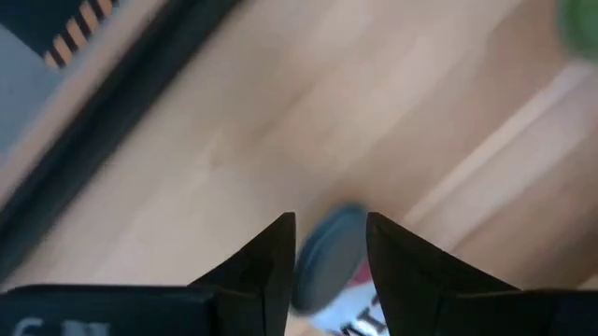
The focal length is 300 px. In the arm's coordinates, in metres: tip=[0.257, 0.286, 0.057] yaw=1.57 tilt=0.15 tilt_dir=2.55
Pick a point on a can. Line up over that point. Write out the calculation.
Can: at (334, 298)
Where the gripper would land: (310, 179)
Error right in the image ≈ 0.014 m
Error up in the image ≈ -0.072 m
Image right, in the arm's axes = (cos(yaw), sin(yaw)) = (cos(1.57), sin(1.57)) = (0.001, 1.000)
Image up, in the arm's axes = (-sin(yaw), cos(yaw)) = (-1.000, 0.001)
Move = error right × image right + error up × image up = 0.014 × (0.001, 1.000) + (-0.072) × (-1.000, 0.001) = (0.072, 0.014) m
Target = tip + move = (0.257, 0.286) + (0.072, 0.014) = (0.329, 0.300) m
Distance to move = √(0.072² + 0.014²) = 0.073 m
Lined up before the move (within 0.02 m)? 0.073 ≥ 0.02, so no
